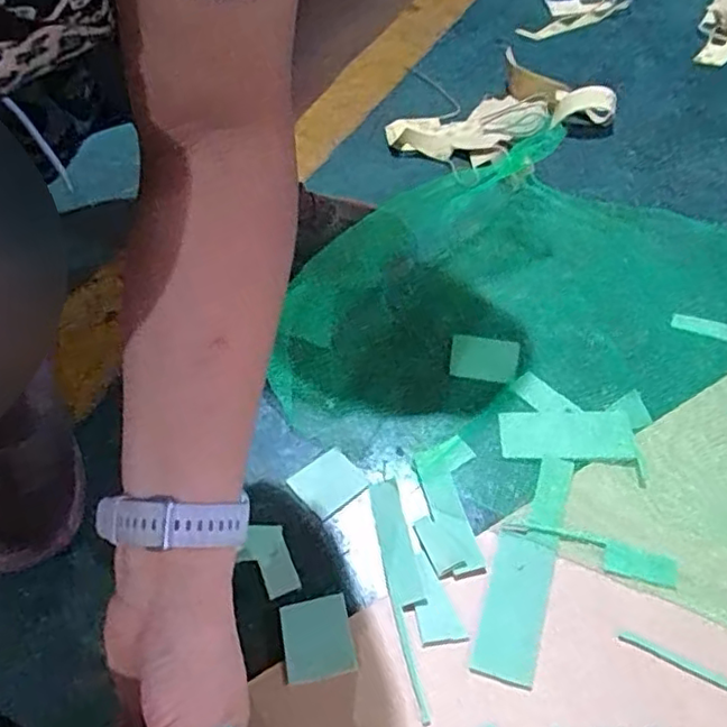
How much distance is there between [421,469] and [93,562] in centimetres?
24.1

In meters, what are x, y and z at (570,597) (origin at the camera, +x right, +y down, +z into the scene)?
(0.131, 0.148, 0.427)

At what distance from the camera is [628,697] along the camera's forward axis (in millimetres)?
388

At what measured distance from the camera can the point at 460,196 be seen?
675 millimetres

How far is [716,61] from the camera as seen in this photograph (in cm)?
83.4

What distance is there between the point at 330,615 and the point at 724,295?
43.6cm

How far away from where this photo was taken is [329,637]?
41.6cm

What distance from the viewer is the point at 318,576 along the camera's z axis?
1.469 feet

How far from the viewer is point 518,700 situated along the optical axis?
39.1 cm

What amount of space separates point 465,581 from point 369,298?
0.251m

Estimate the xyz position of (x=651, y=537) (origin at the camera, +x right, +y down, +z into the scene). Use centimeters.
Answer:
(18.8, 11.4, 44.0)

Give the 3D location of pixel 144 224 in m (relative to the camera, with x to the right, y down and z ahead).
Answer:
(-0.107, -0.068, 0.330)

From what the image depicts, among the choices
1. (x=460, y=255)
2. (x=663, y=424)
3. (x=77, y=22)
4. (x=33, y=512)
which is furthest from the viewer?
(x=460, y=255)

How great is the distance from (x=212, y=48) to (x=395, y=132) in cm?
52.8

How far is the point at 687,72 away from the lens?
0.843 m

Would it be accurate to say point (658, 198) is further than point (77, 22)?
Yes

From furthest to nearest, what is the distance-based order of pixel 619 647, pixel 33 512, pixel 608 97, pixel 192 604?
pixel 608 97 > pixel 33 512 > pixel 619 647 > pixel 192 604

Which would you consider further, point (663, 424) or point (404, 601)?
point (663, 424)

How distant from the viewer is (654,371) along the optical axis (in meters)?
0.536

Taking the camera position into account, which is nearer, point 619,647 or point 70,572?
point 619,647

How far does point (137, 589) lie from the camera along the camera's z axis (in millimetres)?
312

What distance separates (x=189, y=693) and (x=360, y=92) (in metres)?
0.708

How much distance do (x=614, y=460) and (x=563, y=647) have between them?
0.139 meters
